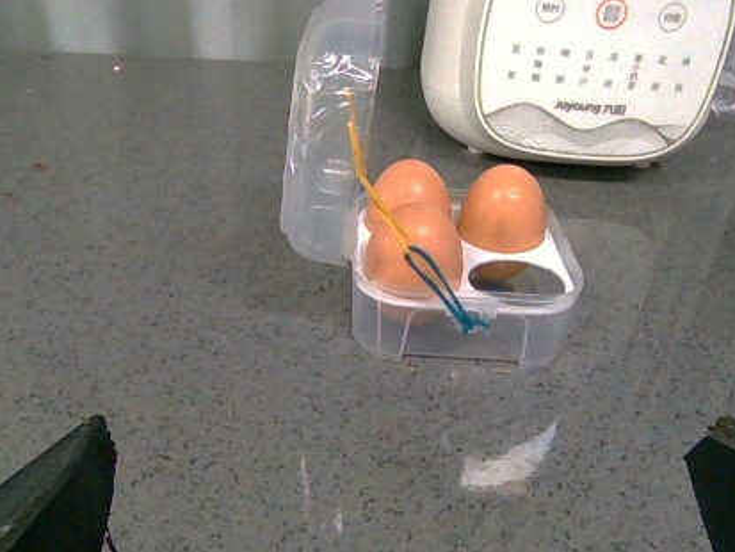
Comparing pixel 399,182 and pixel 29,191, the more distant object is pixel 29,191.
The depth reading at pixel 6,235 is 15.6 inches.
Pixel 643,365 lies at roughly 13.0 inches from the camera.
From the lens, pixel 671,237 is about 17.8 inches away.
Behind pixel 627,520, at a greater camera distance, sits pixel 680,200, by 10.0 inches.
